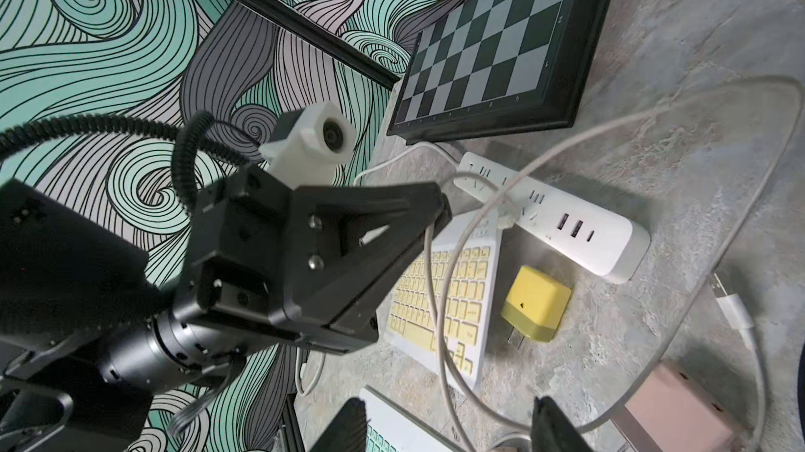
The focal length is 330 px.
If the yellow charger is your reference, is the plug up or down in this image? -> up
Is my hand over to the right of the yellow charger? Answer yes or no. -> no
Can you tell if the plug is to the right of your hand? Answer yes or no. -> yes
